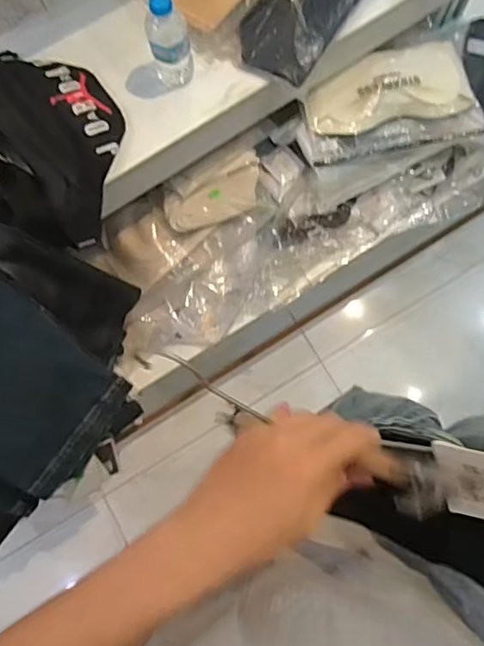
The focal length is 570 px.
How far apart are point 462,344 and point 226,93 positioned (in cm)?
90.4

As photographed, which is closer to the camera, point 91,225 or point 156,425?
point 91,225

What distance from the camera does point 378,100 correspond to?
101.0 centimetres

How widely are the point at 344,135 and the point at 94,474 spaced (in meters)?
0.754

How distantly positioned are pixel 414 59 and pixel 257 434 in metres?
0.905

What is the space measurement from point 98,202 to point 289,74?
35.9 cm

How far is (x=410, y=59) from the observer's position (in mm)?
1015

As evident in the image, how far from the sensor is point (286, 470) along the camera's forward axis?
0.366 meters

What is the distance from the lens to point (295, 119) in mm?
1042

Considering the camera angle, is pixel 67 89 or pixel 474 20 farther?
pixel 474 20

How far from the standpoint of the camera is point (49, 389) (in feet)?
2.970

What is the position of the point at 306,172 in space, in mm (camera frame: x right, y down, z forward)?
(118, -277, 1018)

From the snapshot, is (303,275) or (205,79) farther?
(303,275)

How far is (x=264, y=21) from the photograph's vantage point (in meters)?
0.853

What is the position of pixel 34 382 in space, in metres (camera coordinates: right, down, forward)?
(-0.311, 0.086, 0.891)

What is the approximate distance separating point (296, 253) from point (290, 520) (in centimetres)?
76.0

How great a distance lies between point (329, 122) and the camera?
39.50 inches

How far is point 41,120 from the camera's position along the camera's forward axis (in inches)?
33.29

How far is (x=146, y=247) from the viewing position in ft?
3.577

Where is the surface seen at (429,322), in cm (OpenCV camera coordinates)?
(47.7, -0.4, 143.0)

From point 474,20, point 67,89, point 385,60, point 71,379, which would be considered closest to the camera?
point 67,89

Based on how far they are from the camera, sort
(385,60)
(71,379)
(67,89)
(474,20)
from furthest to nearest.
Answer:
(474,20), (385,60), (71,379), (67,89)

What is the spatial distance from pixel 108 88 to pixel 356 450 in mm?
745
